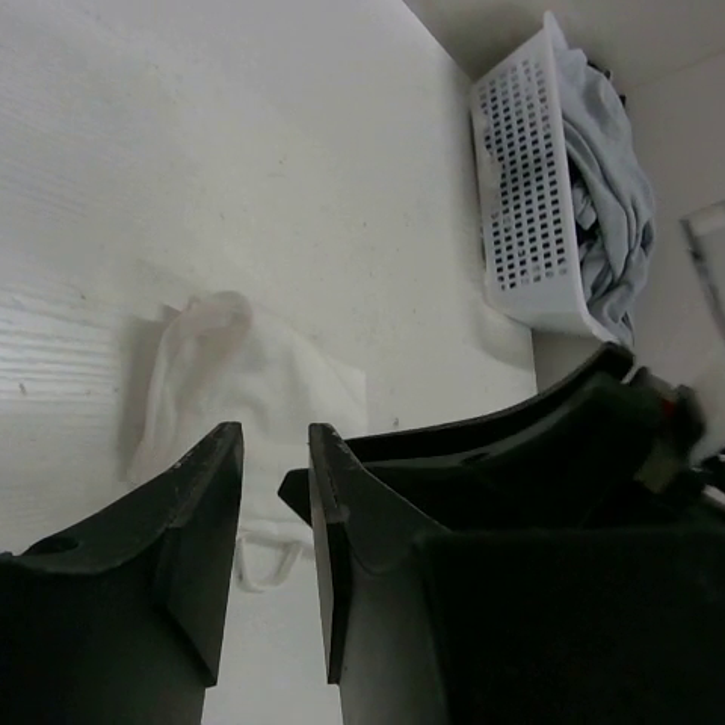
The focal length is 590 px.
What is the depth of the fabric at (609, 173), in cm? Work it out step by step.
Real span ≈ 32.9 cm
Edges: (597, 71), (631, 344)
Span in the image = √((631 - 597)² + (344 - 71)²) = 275 px
Distance = focal length · real span / span in the image = 590 · 32.9 / 275 = 70.6 cm
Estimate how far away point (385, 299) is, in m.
0.479
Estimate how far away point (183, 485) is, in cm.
10.0
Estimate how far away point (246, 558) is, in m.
0.323
